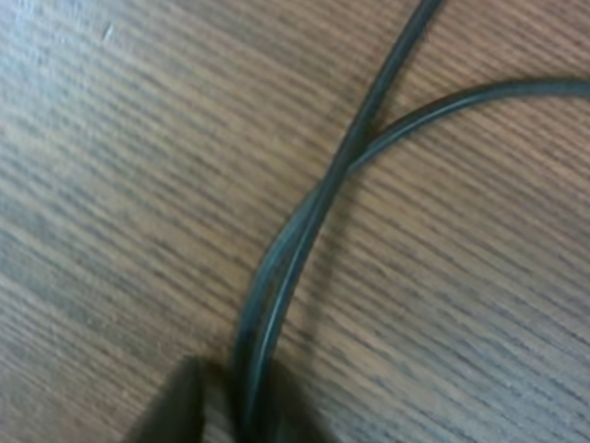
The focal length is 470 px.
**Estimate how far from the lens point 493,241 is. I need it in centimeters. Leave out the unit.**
10.0

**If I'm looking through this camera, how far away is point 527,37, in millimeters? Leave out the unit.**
97

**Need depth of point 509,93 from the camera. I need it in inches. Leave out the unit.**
3.8

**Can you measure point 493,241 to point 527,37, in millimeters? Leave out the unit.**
41

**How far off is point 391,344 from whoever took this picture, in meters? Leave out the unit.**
0.100

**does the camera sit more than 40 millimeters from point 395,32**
Yes

